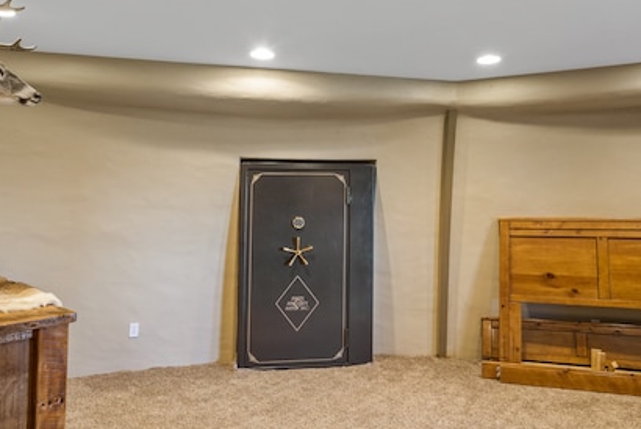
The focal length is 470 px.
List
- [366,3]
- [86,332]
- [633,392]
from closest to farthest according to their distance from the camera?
1. [366,3]
2. [633,392]
3. [86,332]

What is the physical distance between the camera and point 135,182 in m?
4.11

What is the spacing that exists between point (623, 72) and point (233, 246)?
138 inches

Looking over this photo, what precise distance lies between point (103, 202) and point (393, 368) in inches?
110

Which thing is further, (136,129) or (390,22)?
(136,129)

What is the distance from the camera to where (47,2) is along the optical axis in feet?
9.49

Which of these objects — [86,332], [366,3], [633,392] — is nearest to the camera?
[366,3]

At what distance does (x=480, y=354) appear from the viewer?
4.19 metres

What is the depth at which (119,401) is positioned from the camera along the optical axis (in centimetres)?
330

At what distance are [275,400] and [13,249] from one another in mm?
2344

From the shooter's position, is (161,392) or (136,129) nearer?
(161,392)

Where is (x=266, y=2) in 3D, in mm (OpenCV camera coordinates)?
(-303, -1224, 2804)

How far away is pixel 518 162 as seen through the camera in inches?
165

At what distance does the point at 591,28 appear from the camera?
2979 mm

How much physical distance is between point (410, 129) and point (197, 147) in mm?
1933

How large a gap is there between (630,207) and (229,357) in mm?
3697

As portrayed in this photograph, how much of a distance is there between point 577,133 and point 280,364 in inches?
129

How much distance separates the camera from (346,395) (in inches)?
133

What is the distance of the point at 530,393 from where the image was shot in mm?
3368

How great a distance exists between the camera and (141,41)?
11.3 ft

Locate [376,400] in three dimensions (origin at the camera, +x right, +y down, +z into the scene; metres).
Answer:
(0.40, 1.31, 3.27)

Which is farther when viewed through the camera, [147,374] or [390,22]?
[147,374]

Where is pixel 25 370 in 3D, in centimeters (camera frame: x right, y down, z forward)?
(-83, 44, 138)
